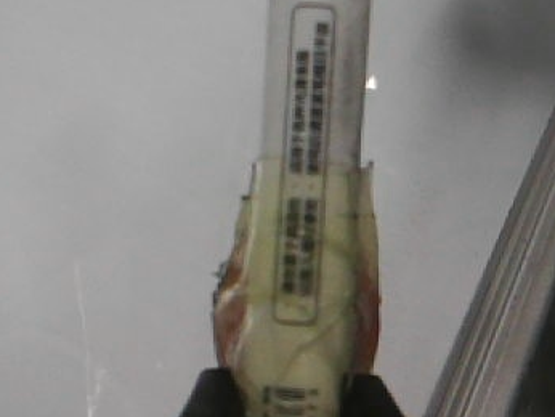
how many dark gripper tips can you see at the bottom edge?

two of them

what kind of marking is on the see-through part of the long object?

it has blurry dark printed characters inside a thin rounded outline.

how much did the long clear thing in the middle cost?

there's no way to tell its price from this photo.

Give the depth of the spot at (170,392) relative to the camera.

The distance from the camera to the spot at (170,392) is 19.3 cm.

